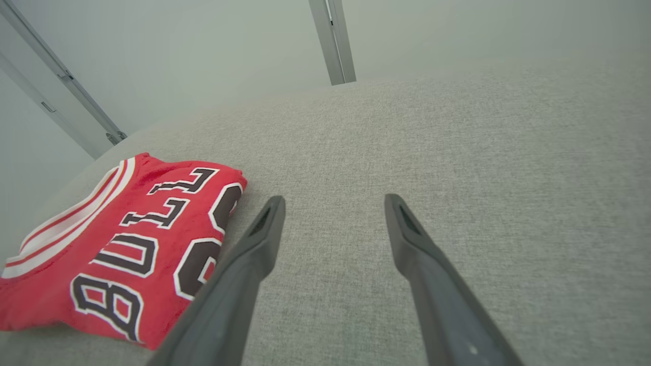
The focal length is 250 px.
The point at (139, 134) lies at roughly 48.9 cm from the camera.
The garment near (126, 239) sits 17.2 cm from the camera.
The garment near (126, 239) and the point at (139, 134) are 41.4 cm apart.
